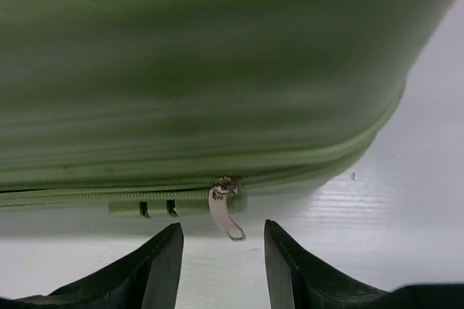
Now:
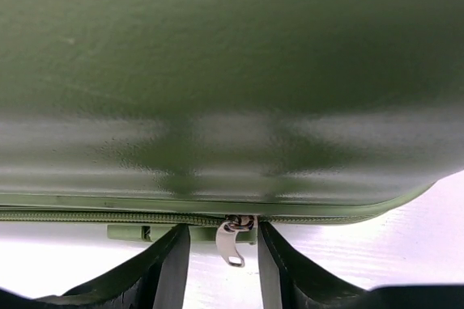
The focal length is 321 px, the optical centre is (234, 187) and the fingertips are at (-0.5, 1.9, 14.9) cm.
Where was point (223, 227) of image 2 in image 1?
[212, 195]
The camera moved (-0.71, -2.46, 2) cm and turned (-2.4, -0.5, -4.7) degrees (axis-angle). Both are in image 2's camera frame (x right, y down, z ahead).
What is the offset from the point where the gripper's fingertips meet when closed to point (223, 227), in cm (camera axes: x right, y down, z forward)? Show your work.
Same point in image 1: (212, 195)
Lens distortion: small
Corrected for the turn = (212, 195) rotated by (2.4, 0.5, 4.7) degrees = (215, 180)
Shift in y = 180 - 227 = -47 px
Pixels from centre = 180 - 187 = -7 px
Depth = (focal length * move down - pixels from centre * move ahead) / shift = (321 * (-2.46) - (-7) * 2) / (-47) = (-789.66 - (-14)) / (-47) = -775.66 / (-47) = 16.5 cm
Right of the camera = (x - centre x) * depth / focal length = (223 - 234) * 16.5 / 321 = -0.6 cm
Down from the camera = (y - centre y) * depth / focal length = (227 - 187) * 16.5 / 321 = 2.1 cm
Offset = (right, down, depth) - fingertips = (-0.6, 2.1, 16.5) - (-0.5, 1.9, 14.9) = (-0.1, 0.2, 1.6) cm
If I closed now, would that point be between the fingertips? maybe
